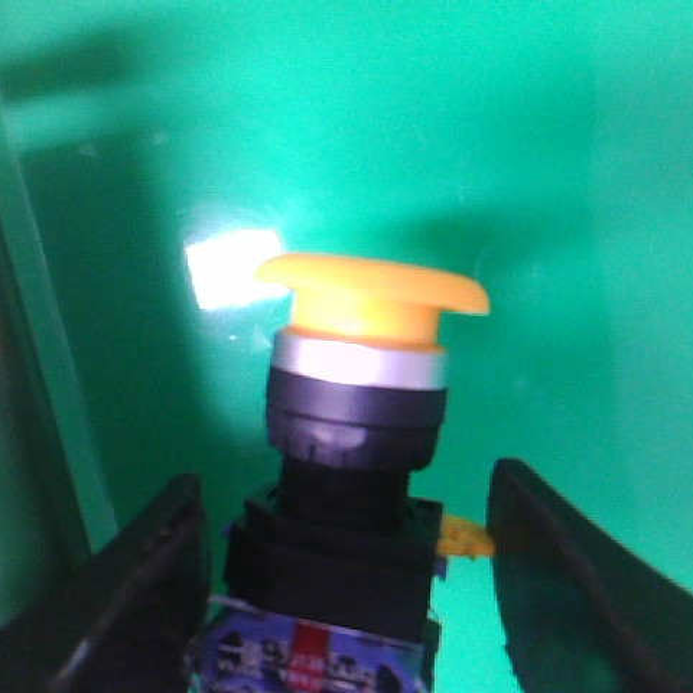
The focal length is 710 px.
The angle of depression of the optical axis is 81°.
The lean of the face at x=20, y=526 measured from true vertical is 65°.
